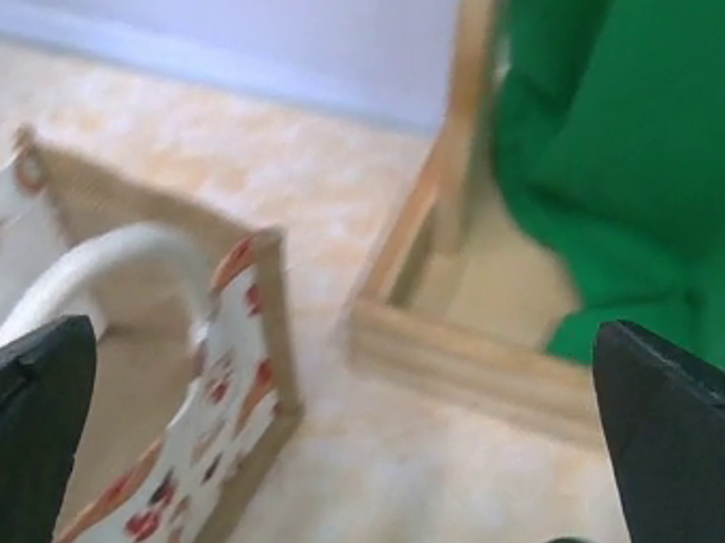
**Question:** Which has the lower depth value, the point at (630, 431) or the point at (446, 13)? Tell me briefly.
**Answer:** The point at (630, 431).

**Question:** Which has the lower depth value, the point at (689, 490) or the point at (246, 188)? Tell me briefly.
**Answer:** The point at (689, 490).

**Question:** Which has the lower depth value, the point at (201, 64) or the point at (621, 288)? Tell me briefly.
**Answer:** The point at (621, 288).

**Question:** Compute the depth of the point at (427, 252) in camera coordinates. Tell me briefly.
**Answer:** 50.7cm, roughly.

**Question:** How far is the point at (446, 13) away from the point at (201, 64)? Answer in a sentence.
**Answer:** It's about 20.1cm.

